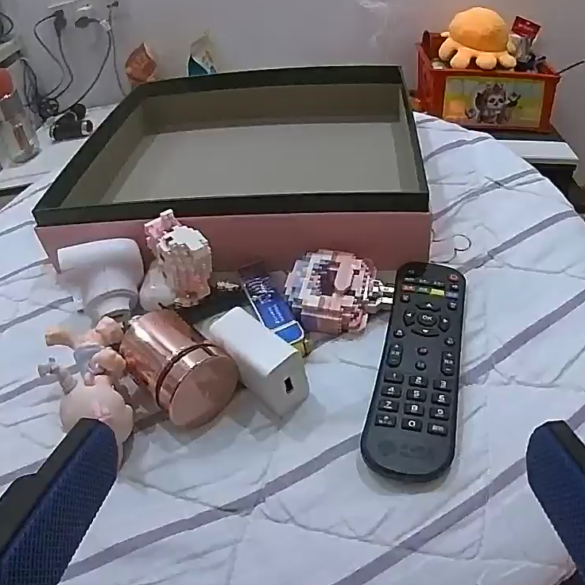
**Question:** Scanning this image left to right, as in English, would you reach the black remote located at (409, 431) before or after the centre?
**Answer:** After

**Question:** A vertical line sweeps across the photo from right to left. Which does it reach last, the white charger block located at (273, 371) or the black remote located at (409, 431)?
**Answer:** The white charger block

